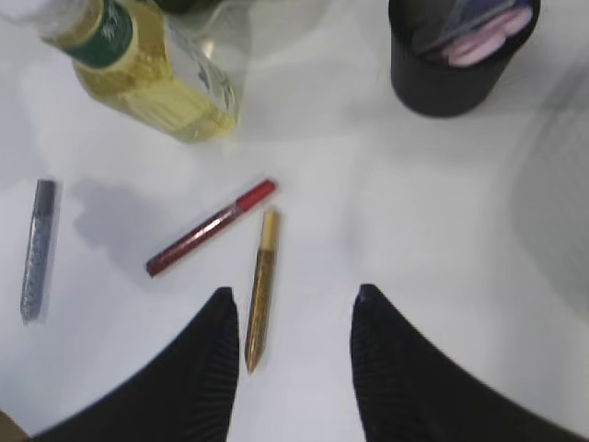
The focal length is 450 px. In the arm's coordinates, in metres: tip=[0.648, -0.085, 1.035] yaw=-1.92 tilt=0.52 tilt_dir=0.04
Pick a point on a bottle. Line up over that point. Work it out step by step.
Bottle: at (146, 78)
Spot straight below the gripper: (350, 251)
Error right in the picture ≈ -0.111 m
Error up in the picture ≈ 0.107 m
Picture right, in the arm's axes = (cos(yaw), sin(yaw)) = (cos(-1.92), sin(-1.92)) = (-0.342, -0.940)
Picture up, in the arm's axes = (-sin(yaw), cos(yaw)) = (0.940, -0.342)
Move = error right · picture right + error up · picture up = -0.111 · (-0.342, -0.940) + 0.107 · (0.940, -0.342) = (0.139, 0.068) m
New position = tip + move = (0.648, -0.085) + (0.139, 0.068) = (0.787, -0.017) m
Length of the move = √(0.139² + 0.068²) = 0.155 m
Lined up before moving (within 0.02 m)? 0.155 ≥ 0.02, so no
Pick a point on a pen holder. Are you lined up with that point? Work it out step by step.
Pen holder: at (457, 55)
Spot straight below the gripper: (350, 251)
Error right in the picture ≈ 0.068 m
Error up in the picture ≈ 0.116 m
Picture right, in the arm's axes = (cos(yaw), sin(yaw)) = (cos(-1.92), sin(-1.92)) = (-0.342, -0.940)
Picture up, in the arm's axes = (-sin(yaw), cos(yaw)) = (0.940, -0.342)
Move = error right · picture right + error up · picture up = 0.068 · (-0.342, -0.940) + 0.116 · (0.940, -0.342) = (0.086, -0.104) m
New position = tip + move = (0.648, -0.085) + (0.086, -0.104) = (0.734, -0.189) m
Length of the move = √(0.086² + (-0.104)²) = 0.135 m
Lined up (within 0.02 m)? 0.135 ≥ 0.02, so no
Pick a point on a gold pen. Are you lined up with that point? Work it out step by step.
Gold pen: at (261, 284)
Spot straight below the gripper: (350, 251)
Error right in the picture ≈ -0.069 m
Error up in the picture ≈ -0.025 m
Picture right, in the arm's axes = (cos(yaw), sin(yaw)) = (cos(-1.92), sin(-1.92)) = (-0.342, -0.940)
Picture up, in the arm's axes = (-sin(yaw), cos(yaw)) = (0.940, -0.342)
Move = error right · picture right + error up · picture up = -0.069 · (-0.342, -0.940) + (-0.025) · (0.940, -0.342) = (0.000, 0.073) m
New position = tip + move = (0.648, -0.085) + (0.000, 0.073) = (0.648, -0.012) m
Length of the move = √(0.000² + 0.073²) = 0.073 m
Lined up (within 0.02 m)? 0.073 ≥ 0.02, so no
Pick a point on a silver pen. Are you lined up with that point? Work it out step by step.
Silver pen: at (38, 248)
Spot straight below the gripper: (350, 251)
Error right in the picture ≈ -0.279 m
Error up in the picture ≈ 0.003 m
Picture right, in the arm's axes = (cos(yaw), sin(yaw)) = (cos(-1.92), sin(-1.92)) = (-0.342, -0.940)
Picture up, in the arm's axes = (-sin(yaw), cos(yaw)) = (0.940, -0.342)
Move = error right · picture right + error up · picture up = -0.279 · (-0.342, -0.940) + 0.003 · (0.940, -0.342) = (0.098, 0.261) m
New position = tip + move = (0.648, -0.085) + (0.098, 0.261) = (0.746, 0.176) m
Length of the move = √(0.098² + 0.261²) = 0.279 m
Lined up (within 0.02 m)? 0.279 ≥ 0.02, so no
